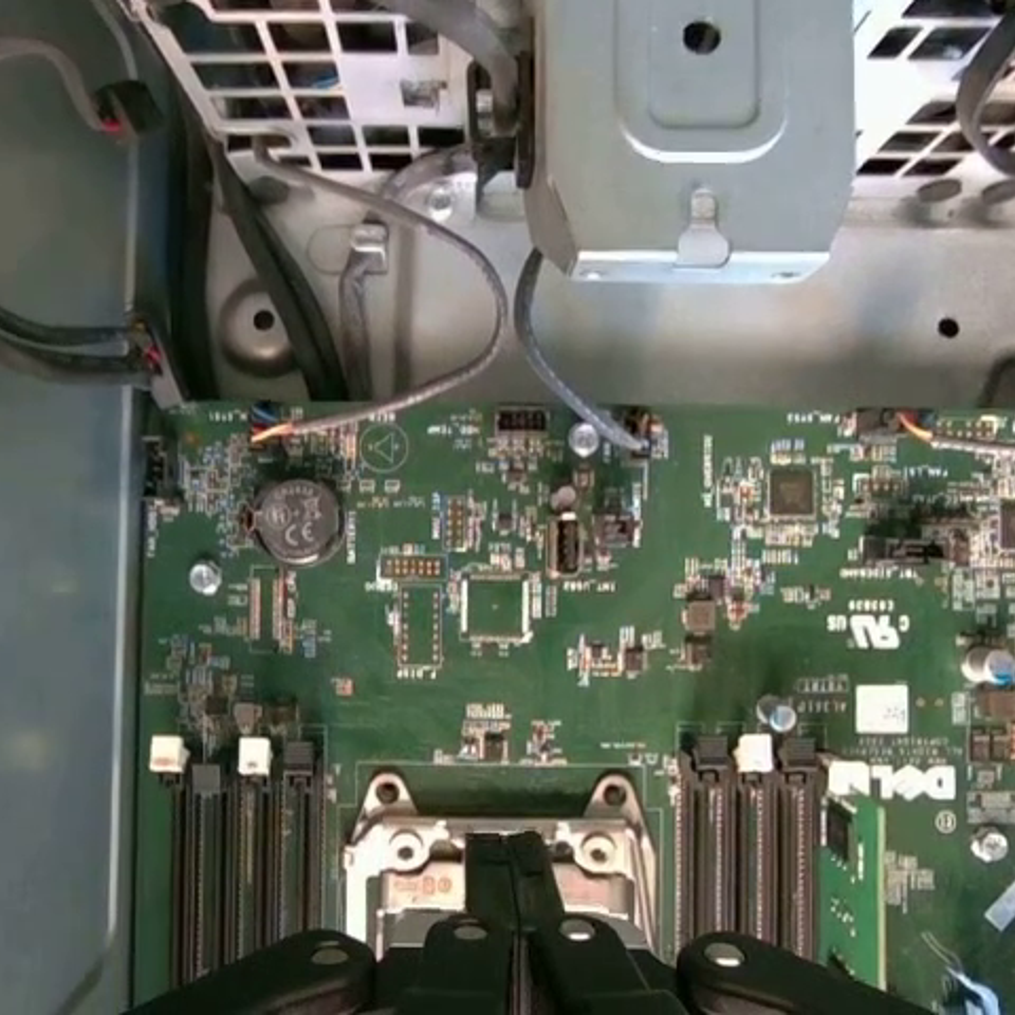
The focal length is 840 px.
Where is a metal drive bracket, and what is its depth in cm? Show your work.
Pixel: (692, 149)
Edge pixels: (536, 141), (851, 141)
Apparent span = 851 − 536 = 315 px
Physical span ≈ 5.0 cm
Depth = focal length × physical span ÷ apparent span = 840 × 5.0 ÷ 315 = 13.3 cm
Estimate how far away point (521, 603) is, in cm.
20.8
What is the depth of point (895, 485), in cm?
20.8
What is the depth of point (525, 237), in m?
0.225
